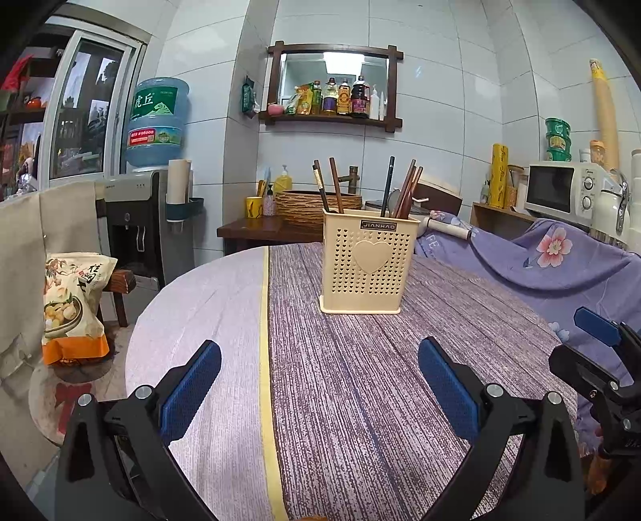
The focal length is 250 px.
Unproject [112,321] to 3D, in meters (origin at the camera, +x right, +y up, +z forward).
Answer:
(-0.499, -0.125, 0.423)

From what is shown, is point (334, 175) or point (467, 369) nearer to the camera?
point (467, 369)

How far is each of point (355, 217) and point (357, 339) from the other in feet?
0.539

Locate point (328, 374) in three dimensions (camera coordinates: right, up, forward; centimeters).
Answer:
(0.9, -11.5, 25.3)

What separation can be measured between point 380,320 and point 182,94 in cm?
110.0

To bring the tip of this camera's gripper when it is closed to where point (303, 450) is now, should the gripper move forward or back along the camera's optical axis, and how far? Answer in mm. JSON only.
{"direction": "forward", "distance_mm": 30}

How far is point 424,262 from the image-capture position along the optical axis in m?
0.671

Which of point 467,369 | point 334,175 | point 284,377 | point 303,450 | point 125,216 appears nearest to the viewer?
point 467,369

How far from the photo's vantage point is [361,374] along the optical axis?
10.01 inches

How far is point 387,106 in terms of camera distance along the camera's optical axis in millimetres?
1075

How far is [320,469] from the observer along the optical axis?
144 mm

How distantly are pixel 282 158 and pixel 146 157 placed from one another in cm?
74.6

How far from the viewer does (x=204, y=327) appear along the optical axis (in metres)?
0.311

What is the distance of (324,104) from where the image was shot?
3.496 feet

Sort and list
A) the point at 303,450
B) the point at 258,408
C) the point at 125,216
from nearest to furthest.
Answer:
1. the point at 303,450
2. the point at 258,408
3. the point at 125,216

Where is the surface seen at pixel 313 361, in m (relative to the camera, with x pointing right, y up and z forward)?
(-0.008, -0.107, 0.272)

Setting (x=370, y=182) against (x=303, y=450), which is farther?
(x=370, y=182)

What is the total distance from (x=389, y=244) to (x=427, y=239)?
0.651 metres

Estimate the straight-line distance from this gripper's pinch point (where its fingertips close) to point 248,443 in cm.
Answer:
12.8

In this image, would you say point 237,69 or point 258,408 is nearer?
point 258,408

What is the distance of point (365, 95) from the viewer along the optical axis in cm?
100.9

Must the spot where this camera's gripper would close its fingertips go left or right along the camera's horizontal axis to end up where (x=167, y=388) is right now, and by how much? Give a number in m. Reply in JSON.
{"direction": "left", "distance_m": 0.055}

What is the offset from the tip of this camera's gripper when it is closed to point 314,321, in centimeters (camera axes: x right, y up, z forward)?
(-0.8, -4.1, 22.4)

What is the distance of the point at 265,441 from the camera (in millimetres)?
164

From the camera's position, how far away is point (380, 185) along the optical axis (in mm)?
1263

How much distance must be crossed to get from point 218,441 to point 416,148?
4.723 ft

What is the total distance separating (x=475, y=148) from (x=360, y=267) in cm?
134.8
